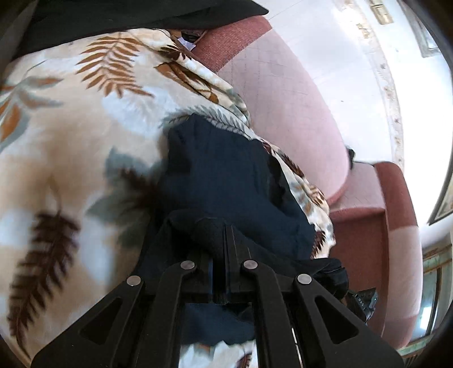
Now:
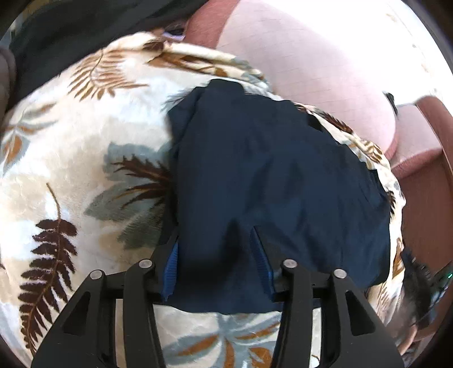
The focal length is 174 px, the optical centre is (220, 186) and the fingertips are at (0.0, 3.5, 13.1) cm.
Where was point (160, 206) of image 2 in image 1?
[148, 217]
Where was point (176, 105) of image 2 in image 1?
[173, 126]
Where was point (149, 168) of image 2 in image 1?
[142, 183]
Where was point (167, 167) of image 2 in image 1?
[155, 186]
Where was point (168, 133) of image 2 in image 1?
[160, 153]
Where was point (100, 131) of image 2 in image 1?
[104, 133]
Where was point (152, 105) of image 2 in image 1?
[151, 119]
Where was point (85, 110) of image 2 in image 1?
[91, 103]
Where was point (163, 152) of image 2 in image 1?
[154, 170]
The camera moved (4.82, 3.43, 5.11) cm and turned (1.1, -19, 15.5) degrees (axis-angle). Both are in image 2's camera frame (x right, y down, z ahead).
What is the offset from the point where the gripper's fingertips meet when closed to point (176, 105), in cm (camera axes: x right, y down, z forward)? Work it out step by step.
In image 1: (173, 126)
Lens distortion: significant, but it mostly cancels in the depth
With the camera's turn undone = (173, 126) rotated by (-1.1, 19, -15.5) degrees = (218, 139)
Disparity in x = 218 − 176 = 42 px
Pixels from centre = 218 − 220 = -2 px
Depth = (focal length × move right − pixels from centre × move ahead) / disparity = (174 × 4.82 − (-2) × 5.11) / 42 = (838.68 − (-10.22)) / 42 = 848.9 / 42 = 20.2 cm
Right of the camera ≈ -5.7 cm
Down from the camera ≈ -10.5 cm
Offset = (right, down, depth) − fingertips = (-5.7, -10.5, 20.2) − (0.0, 3.5, 13.1) = (-5.7, -14.0, 7.1) cm
Is that point where the fingertips would close? no
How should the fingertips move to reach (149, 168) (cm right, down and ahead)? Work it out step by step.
In image 1: (142, 183)
Lens distortion: small
With the camera's turn undone = (142, 183) rotated by (-1.1, 19, -15.5) degrees = (206, 198)
Disparity in x = 206 − 149 = 57 px
Pixels from centre = 206 − 220 = -14 px
Depth = (focal length × move right − pixels from centre × move ahead) / disparity = (174 × 4.82 − (-14) × 5.11) / 57 = (838.68 − (-71.54)) / 57 = 910.22 / 57 = 16.0 cm
Right of the camera ≈ -7.0 cm
Down from the camera ≈ -1.7 cm
Offset = (right, down, depth) − fingertips = (-7.0, -1.7, 16.0) − (0.0, 3.5, 13.1) = (-7.0, -5.2, 2.9) cm
Is that point where the fingertips would close? no
